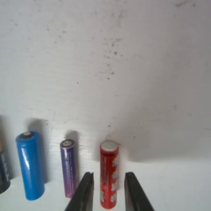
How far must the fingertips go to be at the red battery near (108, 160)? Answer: 1.5 cm
